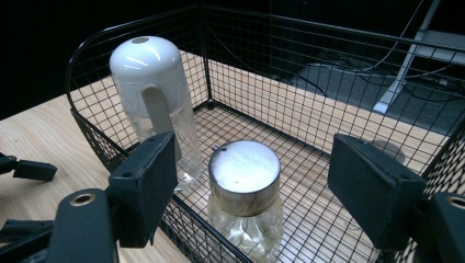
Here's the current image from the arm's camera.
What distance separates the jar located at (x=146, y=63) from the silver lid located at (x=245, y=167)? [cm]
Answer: 10.7 cm or so.
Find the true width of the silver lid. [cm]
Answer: 4.5 cm, roughly.
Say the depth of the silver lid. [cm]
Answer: The camera is 16.4 cm from the silver lid.
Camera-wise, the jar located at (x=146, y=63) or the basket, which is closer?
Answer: The closer one is the jar.
